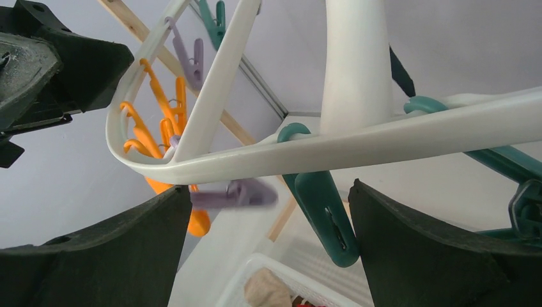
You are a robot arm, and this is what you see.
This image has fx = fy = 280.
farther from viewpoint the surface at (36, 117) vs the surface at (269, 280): The surface at (269, 280).
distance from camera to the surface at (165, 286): 4.4 inches.
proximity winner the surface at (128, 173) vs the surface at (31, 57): The surface at (31, 57).
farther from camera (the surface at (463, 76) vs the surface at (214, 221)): The surface at (214, 221).
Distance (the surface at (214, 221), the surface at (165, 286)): 30.7 inches.
